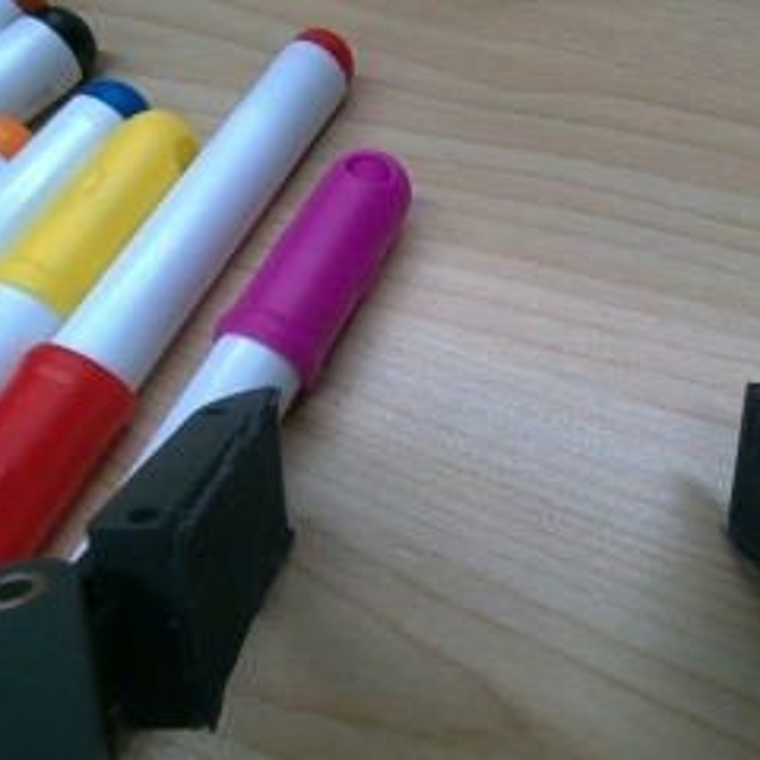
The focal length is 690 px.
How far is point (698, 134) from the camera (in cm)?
14.9
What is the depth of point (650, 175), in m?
0.14
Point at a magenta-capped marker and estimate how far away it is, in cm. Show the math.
Location: (280, 327)
Endpoints: (241, 296), (328, 349)
Apparent span = sqrt((328 - 241)**2 + (349 - 296)**2) = 102 px
Real span ~ 1.6 cm
Distance = focal length * real span / apparent span = 690 * 1.6 / 102 = 10.8 cm
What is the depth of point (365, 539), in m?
0.10
